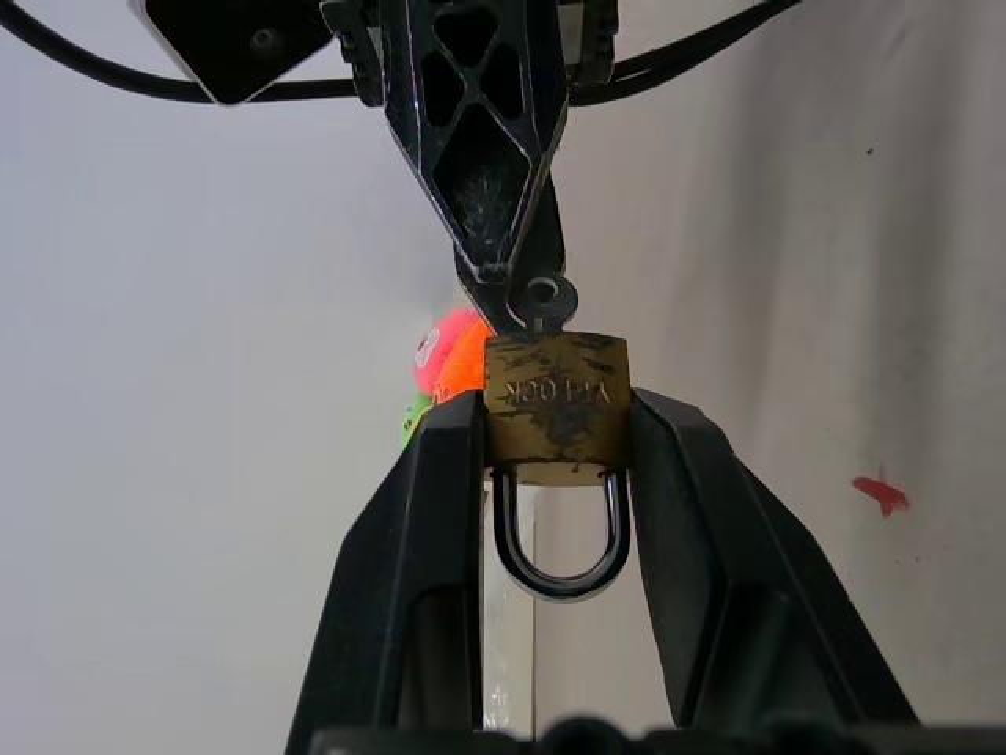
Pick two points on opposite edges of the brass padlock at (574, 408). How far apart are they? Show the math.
Actual size ≈ 2.2 cm
Edge pixels: (488, 408), (629, 408)
Size in pixels = 629 - 488 = 141 px
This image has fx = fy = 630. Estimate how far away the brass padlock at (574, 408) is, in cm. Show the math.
Depth = focal length · actual size / size in pixels = 630 · 2.2 / 141 = 9.8 cm
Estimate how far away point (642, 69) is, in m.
0.196
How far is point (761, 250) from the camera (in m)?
0.211
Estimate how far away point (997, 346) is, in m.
0.127
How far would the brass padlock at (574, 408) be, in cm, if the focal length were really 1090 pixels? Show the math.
Depth = focal length · actual size / size in pixels = 1090 · 2.2 / 141 = 17.0 cm
